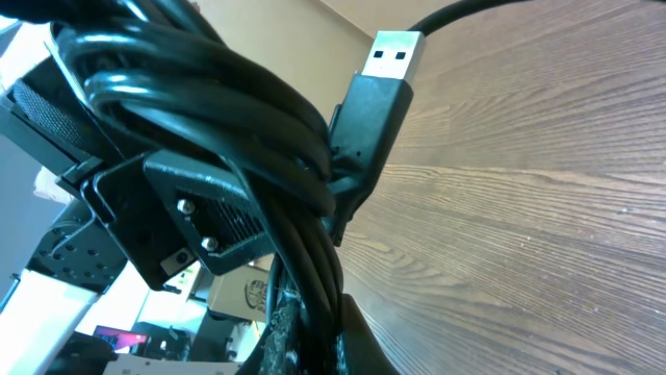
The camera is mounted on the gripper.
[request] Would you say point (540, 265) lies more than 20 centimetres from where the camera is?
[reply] Yes.
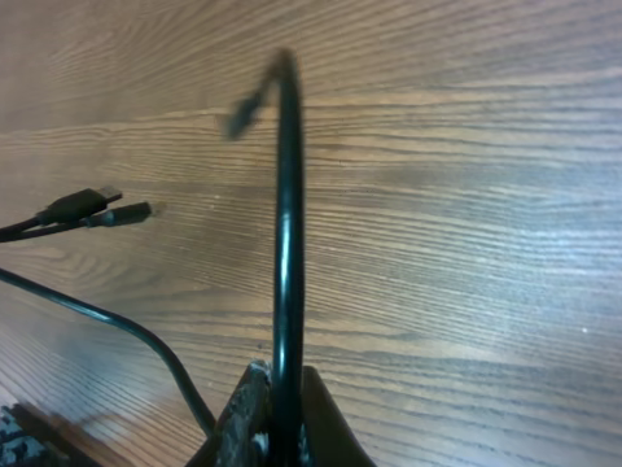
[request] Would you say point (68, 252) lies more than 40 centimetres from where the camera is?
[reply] Yes.
